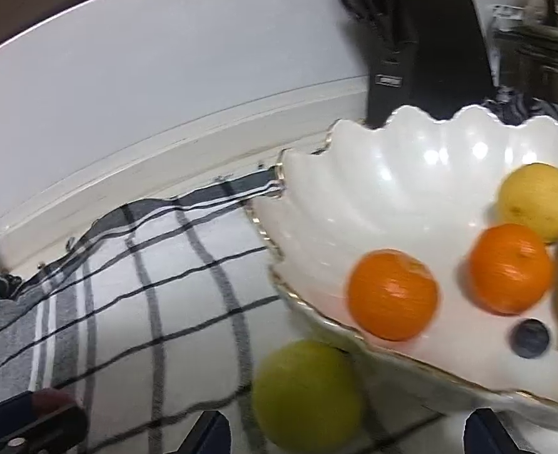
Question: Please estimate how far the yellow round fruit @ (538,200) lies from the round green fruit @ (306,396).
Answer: 17.9 centimetres

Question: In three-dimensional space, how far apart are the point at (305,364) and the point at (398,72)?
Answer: 36.8 centimetres

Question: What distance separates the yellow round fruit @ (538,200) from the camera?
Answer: 19.6 centimetres

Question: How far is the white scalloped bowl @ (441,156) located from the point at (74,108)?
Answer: 38.1 centimetres

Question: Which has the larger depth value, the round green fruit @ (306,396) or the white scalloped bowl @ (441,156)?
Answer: The white scalloped bowl

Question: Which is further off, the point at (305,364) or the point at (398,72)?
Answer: The point at (398,72)

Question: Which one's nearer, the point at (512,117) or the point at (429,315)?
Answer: The point at (429,315)

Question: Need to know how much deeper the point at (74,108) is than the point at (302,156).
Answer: 12.9 centimetres

